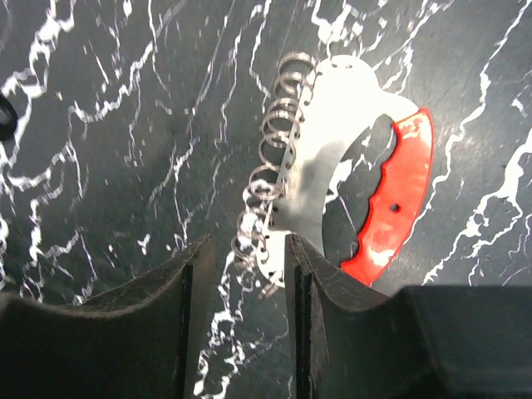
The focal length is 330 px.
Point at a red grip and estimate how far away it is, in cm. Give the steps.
Position in the image: (396, 203)
Edges: (377, 189), (420, 206)
Apparent size = √((420 − 377)² + (206 − 189)²) = 46 px
Physical size ≈ 2.7 cm
Distance from the camera = focal length × physical size / apparent size = 330 × 2.7 / 46 = 19.4 cm
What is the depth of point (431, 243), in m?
0.20
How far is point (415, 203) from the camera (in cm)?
19.4
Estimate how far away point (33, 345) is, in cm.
3.5
